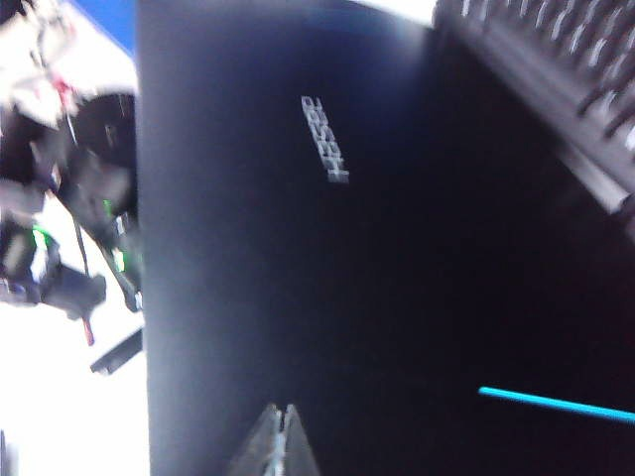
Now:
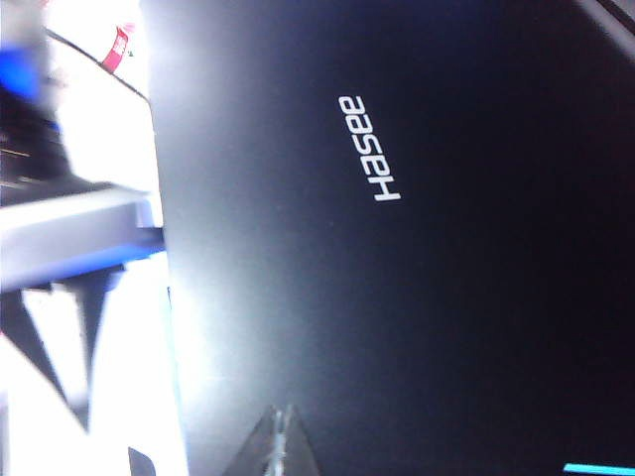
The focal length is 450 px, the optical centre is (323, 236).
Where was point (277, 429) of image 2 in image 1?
on the gripper
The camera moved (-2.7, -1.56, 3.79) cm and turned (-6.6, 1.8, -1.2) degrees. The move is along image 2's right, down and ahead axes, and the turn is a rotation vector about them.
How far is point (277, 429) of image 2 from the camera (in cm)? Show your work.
Same point in image 1: it moves with the camera, so can't triangulate
Depth ≈ 8.7 cm
